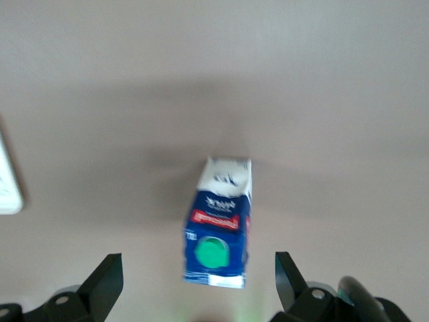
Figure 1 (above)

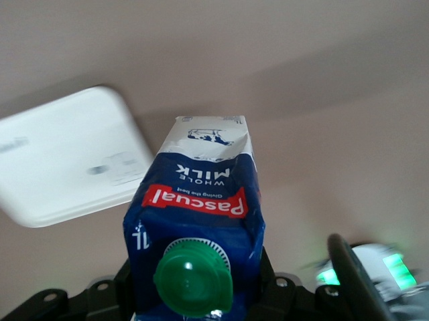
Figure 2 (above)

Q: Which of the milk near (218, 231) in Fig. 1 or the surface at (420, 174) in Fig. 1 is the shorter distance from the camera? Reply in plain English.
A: Looks like the milk near (218, 231) in Fig. 1.
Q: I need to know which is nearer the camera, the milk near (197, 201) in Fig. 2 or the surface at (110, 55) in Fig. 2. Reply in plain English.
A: The milk near (197, 201) in Fig. 2 is closer to the camera.
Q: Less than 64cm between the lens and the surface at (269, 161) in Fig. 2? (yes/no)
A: Yes
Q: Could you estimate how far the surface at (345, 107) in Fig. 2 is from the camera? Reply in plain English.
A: Around 43.7cm.
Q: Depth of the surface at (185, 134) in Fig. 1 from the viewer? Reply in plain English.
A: It's 44.1cm away.
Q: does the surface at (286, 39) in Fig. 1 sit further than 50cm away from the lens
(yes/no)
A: No
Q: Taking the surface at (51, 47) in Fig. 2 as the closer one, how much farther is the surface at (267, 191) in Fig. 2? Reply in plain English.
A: Around 15.3cm, I think.
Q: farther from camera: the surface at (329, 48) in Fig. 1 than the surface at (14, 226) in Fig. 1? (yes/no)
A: No
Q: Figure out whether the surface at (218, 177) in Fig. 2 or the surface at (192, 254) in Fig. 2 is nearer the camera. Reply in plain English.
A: Should be the surface at (192, 254) in Fig. 2.
